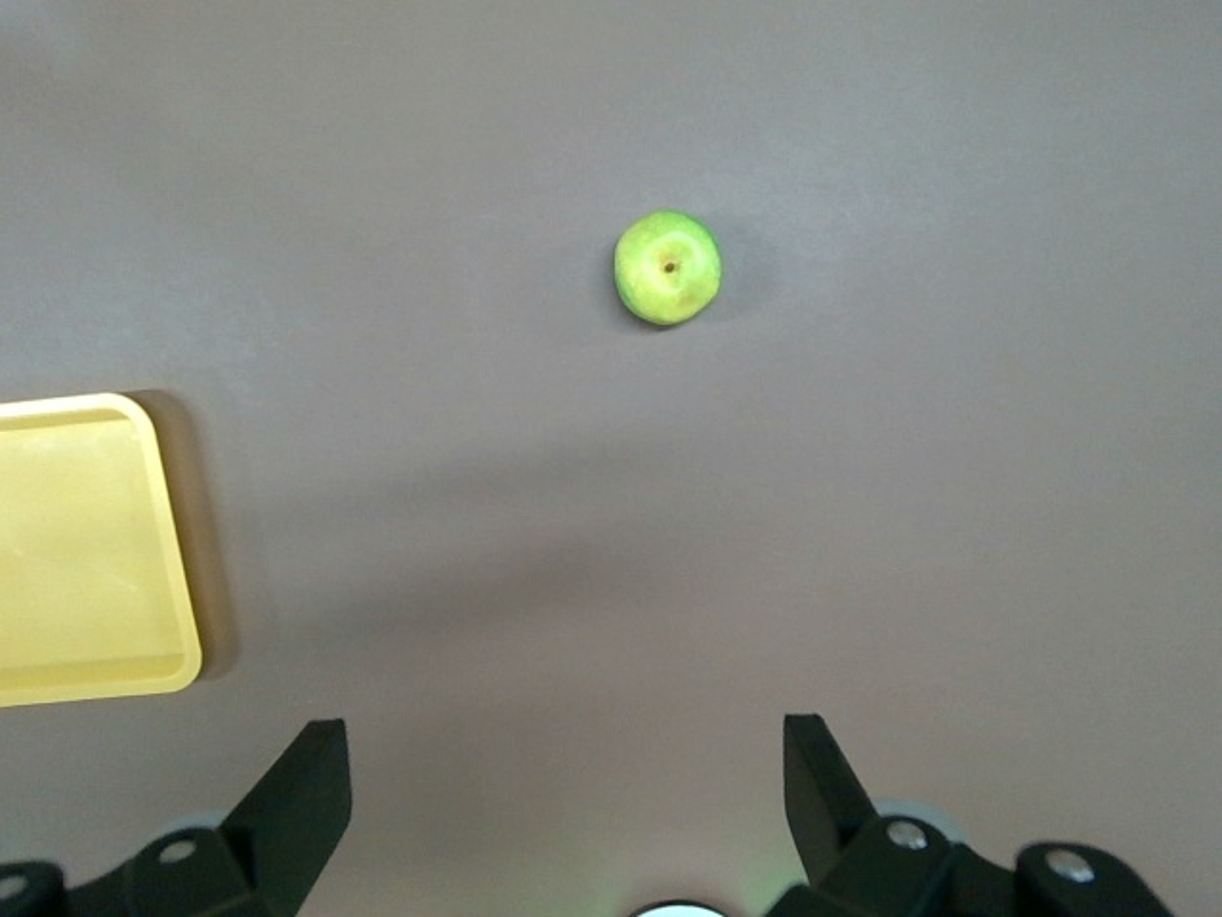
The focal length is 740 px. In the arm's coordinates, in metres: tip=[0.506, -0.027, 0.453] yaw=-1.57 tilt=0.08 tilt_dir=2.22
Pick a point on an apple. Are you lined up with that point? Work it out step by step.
Apple: at (669, 258)
Spot straight below the gripper: (633, 442)
Gap right in the picture ≈ 0.029 m
Gap up in the picture ≈ 0.141 m
Picture right, in the arm's axes = (cos(yaw), sin(yaw)) = (cos(-1.57), sin(-1.57)) = (0.001, -1.000)
Picture up, in the arm's axes = (-sin(yaw), cos(yaw)) = (1.000, 0.001)
Move = gap right × picture right + gap up × picture up = 0.029 × (0.001, -1.000) + 0.141 × (1.000, 0.001) = (0.141, -0.029) m
New position = tip + move = (0.506, -0.027) + (0.141, -0.029) = (0.647, -0.056) m
Distance to move = √(0.141² + (-0.029)²) = 0.144 m
Lined up (within 0.02 m)? 0.144 ≥ 0.02, so no
